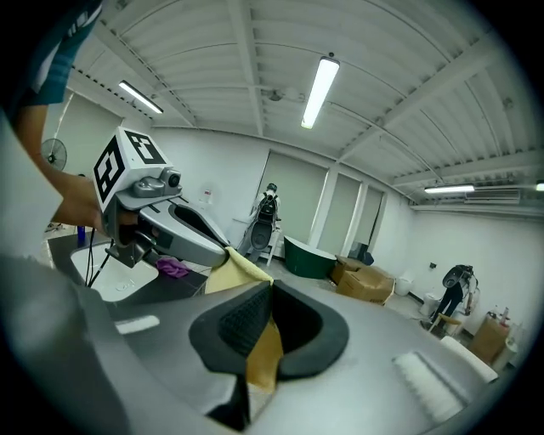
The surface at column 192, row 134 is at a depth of 293 centimetres.
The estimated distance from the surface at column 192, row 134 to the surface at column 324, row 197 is 400 centimetres.
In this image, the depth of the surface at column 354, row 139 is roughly 209 centimetres.
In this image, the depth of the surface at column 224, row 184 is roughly 304 centimetres.
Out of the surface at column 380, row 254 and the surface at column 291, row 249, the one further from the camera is the surface at column 380, row 254.
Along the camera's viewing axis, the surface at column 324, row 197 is 304 centimetres out.
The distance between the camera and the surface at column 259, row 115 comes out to 201 centimetres.
